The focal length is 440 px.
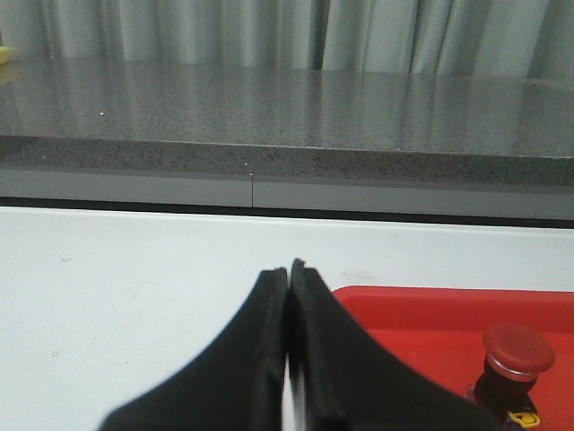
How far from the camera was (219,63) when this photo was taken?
1092 millimetres

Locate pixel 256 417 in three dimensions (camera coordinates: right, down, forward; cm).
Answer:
(-0.4, 3.0, 6.0)

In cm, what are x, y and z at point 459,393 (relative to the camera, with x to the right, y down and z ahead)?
(12.7, 14.6, 32.7)

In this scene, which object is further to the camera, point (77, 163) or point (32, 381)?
point (77, 163)

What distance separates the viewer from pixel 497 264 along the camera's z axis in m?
0.485

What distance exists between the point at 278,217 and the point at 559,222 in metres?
0.365

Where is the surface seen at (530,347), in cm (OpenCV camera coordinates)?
(14.3, 8.9, 26.2)

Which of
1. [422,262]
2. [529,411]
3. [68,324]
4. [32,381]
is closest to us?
[529,411]

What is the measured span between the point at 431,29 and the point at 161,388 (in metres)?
1.091

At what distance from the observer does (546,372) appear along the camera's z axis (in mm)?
346

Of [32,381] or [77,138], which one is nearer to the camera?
[32,381]

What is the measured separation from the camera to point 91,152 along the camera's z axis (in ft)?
1.767

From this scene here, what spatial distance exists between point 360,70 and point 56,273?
847 millimetres

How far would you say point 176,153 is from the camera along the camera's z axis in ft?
1.766

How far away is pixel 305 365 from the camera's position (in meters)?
0.083

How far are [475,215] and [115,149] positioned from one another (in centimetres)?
46.2

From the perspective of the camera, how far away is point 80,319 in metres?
0.386

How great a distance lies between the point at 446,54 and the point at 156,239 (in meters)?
0.836

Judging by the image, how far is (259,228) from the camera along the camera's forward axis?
1.783ft

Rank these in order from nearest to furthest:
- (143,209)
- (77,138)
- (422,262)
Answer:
(422,262), (77,138), (143,209)

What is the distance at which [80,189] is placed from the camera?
22.51 inches

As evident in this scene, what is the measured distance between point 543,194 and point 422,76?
544 mm
